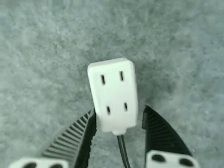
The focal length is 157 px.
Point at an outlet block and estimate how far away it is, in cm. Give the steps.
Position in the image: (111, 87)
Edges: (109, 59), (122, 134)
Size in pixels = √((122 - 109)² + (134 - 59)²) = 76 px
True size ≈ 5.2 cm
Depth = focal length · true size / size in pixels = 157 · 5.2 / 76 = 10.7 cm
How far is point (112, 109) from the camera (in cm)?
10.4
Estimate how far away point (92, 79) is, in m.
0.097
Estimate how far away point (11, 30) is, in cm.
10.4
